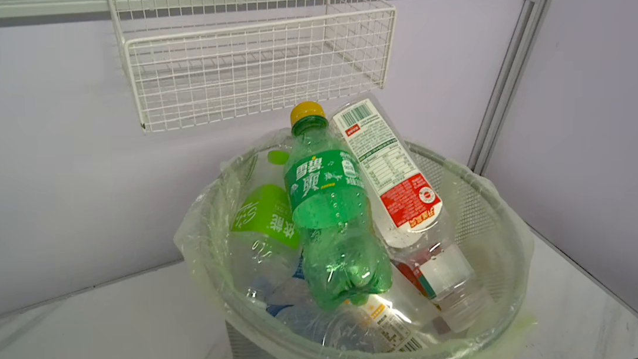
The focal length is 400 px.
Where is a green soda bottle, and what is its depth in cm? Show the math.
Position in the image: (344, 252)
Edges: (293, 215), (366, 192)
Size in the image = √((366 − 293)² + (215 − 192)²) = 77 px
Real size ≈ 5.6 cm
Distance = focal length × real size ÷ size in the image = 400 × 5.6 ÷ 77 = 29.1 cm
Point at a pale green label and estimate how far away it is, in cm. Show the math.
Position in the image: (266, 212)
Edges: (265, 234), (279, 187)
Size in the image = √((279 − 265)² + (234 − 187)²) = 49 px
Real size ≈ 3.8 cm
Distance = focal length × real size ÷ size in the image = 400 × 3.8 ÷ 49 = 31.0 cm
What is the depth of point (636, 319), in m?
0.629
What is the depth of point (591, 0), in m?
0.652
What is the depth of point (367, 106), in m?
0.352
